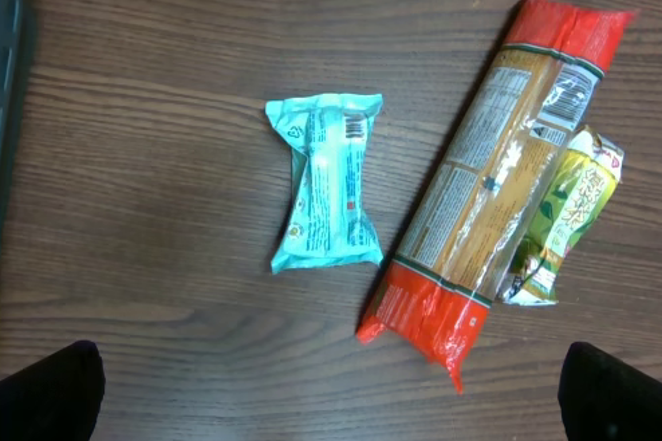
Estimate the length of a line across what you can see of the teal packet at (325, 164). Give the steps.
True span ~ 12.4 cm
Edge pixels: (323, 94), (329, 265)
Apparent span = sqrt((329 - 323)**2 + (265 - 94)**2) = 171 px
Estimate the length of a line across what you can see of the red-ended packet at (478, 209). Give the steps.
True span ~ 26.6 cm
Edge pixels: (416, 346), (572, 5)
Apparent span = sqrt((572 - 416)**2 + (346 - 5)**2) = 375 px
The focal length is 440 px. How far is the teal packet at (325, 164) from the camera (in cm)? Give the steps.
Distance = focal length * true span / apparent span = 440 * 12.4 / 171 = 31.9 cm
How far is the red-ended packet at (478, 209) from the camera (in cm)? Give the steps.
Distance = focal length * true span / apparent span = 440 * 26.6 / 375 = 31.2 cm
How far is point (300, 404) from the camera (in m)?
0.336
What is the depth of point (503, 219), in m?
0.301
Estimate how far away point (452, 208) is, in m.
0.308
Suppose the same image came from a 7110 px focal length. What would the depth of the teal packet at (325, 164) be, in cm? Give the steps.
Distance = focal length * true span / apparent span = 7110 * 12.4 / 171 = 515.6 cm
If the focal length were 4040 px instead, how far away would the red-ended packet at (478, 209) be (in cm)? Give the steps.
Distance = focal length * true span / apparent span = 4040 * 26.6 / 375 = 286.6 cm
